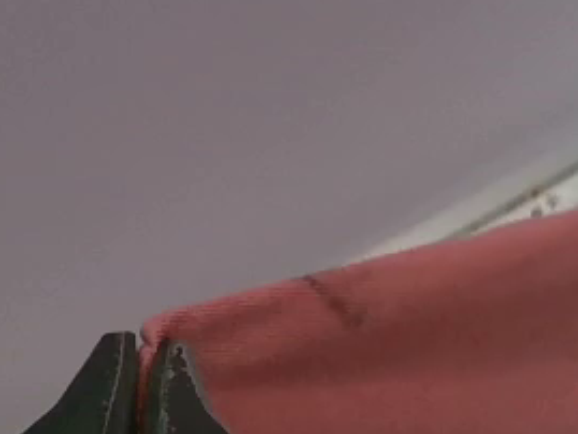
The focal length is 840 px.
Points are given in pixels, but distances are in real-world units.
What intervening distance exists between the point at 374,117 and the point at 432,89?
43 mm

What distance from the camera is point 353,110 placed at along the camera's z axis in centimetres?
46.6

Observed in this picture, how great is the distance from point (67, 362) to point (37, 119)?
0.613 feet

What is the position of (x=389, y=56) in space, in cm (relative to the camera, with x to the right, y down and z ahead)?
(5.2, -8.5, 45.3)

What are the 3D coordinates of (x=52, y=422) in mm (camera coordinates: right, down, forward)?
(-29, 25, 100)

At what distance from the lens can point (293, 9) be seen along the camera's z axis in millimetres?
380

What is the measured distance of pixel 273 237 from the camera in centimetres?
51.0

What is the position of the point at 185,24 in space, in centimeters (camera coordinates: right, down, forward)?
(-4.3, -8.0, 34.7)

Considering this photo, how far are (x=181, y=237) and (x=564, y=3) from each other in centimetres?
27.2

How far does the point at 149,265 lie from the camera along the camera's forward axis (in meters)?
0.452

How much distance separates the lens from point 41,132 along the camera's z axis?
0.339m

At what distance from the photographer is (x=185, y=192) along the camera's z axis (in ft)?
1.402

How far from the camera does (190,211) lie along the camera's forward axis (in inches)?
17.34

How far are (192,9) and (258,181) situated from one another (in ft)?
0.441

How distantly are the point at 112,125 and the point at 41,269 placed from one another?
8.8 centimetres

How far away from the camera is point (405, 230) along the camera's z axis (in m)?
0.608

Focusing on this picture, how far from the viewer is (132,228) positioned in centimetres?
42.1
